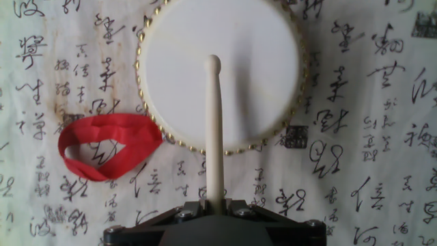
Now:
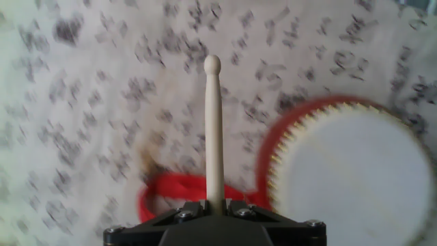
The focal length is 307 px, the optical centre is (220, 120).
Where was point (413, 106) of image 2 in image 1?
out of view
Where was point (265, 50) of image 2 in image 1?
out of view
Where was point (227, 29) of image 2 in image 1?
out of view
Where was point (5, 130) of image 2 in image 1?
out of view
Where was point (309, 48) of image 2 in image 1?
out of view
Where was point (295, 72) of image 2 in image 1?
out of view
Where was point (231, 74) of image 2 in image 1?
out of view
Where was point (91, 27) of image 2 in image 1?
out of view
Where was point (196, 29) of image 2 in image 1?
out of view
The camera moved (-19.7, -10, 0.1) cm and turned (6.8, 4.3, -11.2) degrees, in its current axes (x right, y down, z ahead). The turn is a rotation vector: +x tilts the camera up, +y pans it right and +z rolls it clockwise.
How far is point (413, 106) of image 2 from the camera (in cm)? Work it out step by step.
In image 1: out of view, so can't triangulate
Depth by eye ~ 38.7 cm
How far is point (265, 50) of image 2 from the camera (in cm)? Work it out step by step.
In image 1: out of view, so can't triangulate
Depth by eye ~ 39.1 cm
